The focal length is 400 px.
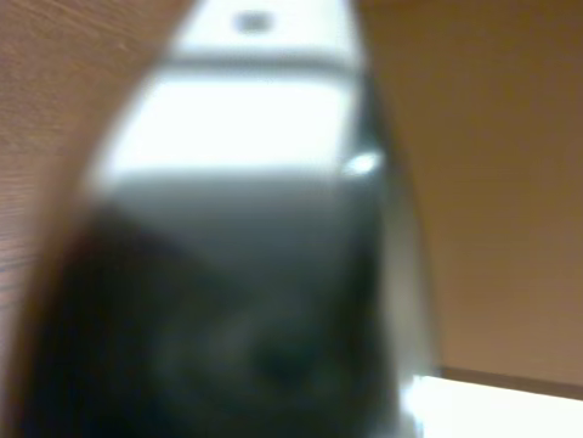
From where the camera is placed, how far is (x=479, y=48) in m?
0.76

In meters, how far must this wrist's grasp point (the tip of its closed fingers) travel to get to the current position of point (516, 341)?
0.81

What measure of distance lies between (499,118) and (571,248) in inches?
11.00

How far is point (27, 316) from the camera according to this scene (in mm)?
233

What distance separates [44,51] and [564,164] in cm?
82.3

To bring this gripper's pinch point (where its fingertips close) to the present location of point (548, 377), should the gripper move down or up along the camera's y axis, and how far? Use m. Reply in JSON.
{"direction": "down", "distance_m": 0.269}

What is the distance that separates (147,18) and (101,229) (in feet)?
0.62

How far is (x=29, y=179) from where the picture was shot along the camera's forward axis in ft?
0.78

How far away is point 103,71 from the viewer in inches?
11.56

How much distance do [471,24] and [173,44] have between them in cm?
64.3

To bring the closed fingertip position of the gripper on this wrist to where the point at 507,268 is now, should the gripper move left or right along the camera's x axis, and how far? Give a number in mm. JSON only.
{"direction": "right", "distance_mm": 416}

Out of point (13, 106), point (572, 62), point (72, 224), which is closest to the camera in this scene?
point (13, 106)

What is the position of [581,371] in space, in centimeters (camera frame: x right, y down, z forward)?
(54.3, 28.6, 72.2)

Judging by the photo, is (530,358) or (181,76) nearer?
(181,76)

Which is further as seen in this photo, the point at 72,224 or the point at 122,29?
the point at 122,29

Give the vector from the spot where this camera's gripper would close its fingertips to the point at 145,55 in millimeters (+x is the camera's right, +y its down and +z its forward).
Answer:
(-126, -174, 243)

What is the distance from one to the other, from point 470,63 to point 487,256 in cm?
37.7

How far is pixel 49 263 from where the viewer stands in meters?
0.25

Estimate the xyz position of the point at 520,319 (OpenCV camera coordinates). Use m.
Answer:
(0.441, 0.193, 0.747)

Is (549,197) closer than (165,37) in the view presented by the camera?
No

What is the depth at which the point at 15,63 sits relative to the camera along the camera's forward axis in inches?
9.05

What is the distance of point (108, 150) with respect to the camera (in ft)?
0.97

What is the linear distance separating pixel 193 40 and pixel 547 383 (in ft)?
2.76

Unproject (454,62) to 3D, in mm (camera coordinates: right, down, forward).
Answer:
(322, -308, 768)

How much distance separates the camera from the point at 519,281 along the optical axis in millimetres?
746

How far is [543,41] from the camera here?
734 millimetres

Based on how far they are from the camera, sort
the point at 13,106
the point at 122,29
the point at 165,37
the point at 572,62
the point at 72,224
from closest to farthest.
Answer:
1. the point at 13,106
2. the point at 72,224
3. the point at 122,29
4. the point at 165,37
5. the point at 572,62
